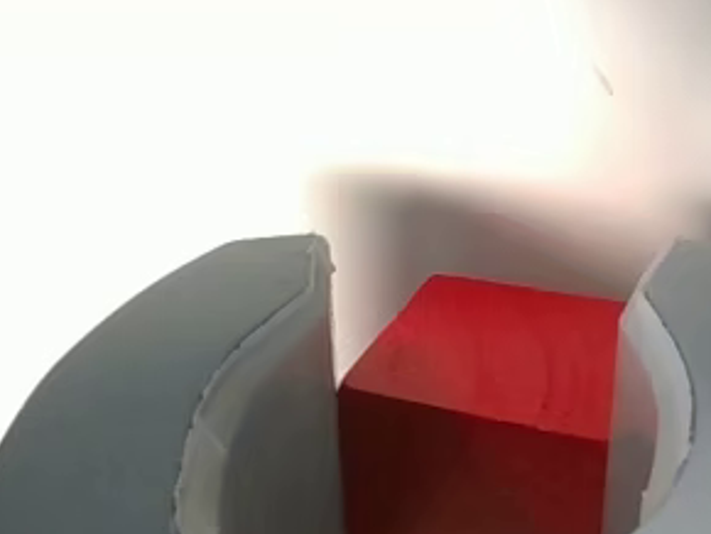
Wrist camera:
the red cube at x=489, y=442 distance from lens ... 12.0 cm
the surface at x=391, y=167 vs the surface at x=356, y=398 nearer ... the surface at x=356, y=398
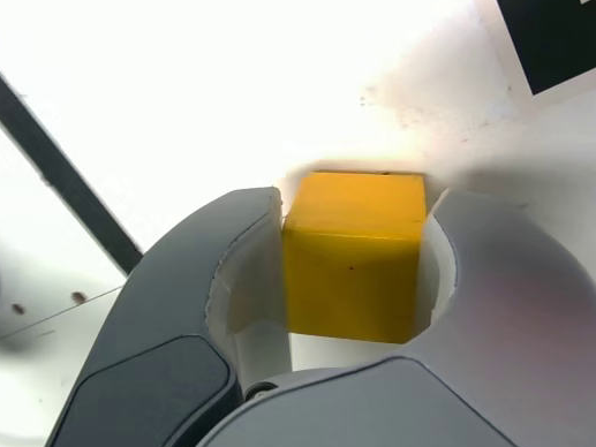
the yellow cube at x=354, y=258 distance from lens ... 12.1 cm
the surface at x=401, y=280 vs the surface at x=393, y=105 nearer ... the surface at x=401, y=280
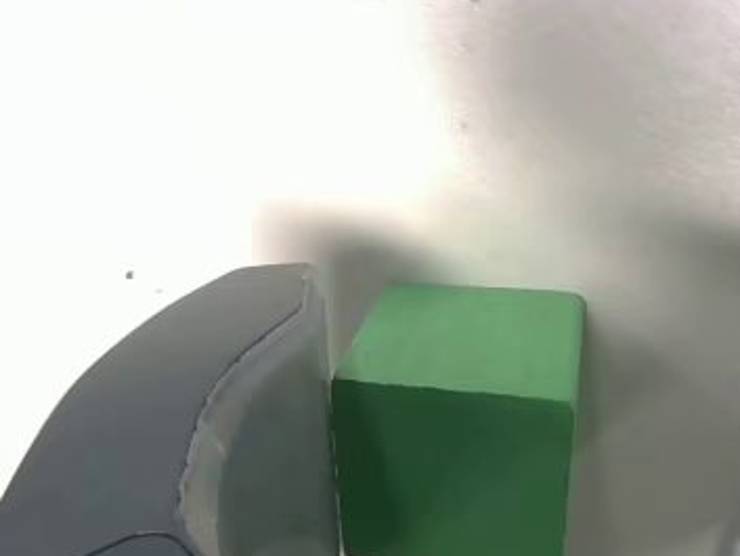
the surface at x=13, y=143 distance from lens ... 18.0 cm
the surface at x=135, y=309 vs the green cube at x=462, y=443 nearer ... the green cube at x=462, y=443
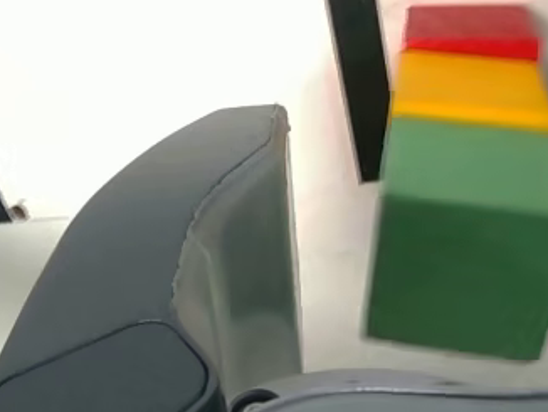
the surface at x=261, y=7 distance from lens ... 23.8 cm
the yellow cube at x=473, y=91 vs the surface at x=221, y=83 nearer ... the yellow cube at x=473, y=91
